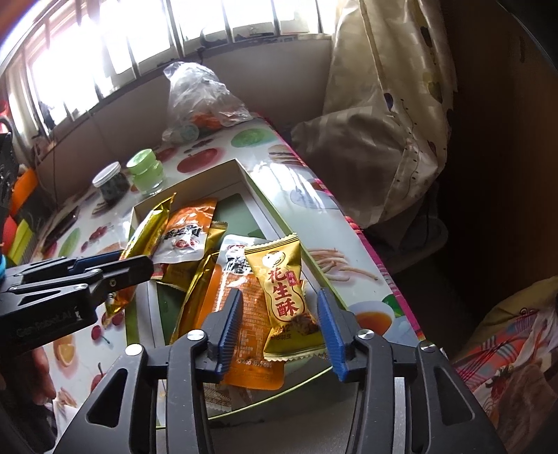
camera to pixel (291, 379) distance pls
roughly 11.8 cm
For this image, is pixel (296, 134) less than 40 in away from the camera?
yep
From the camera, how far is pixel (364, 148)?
roughly 45.8 cm
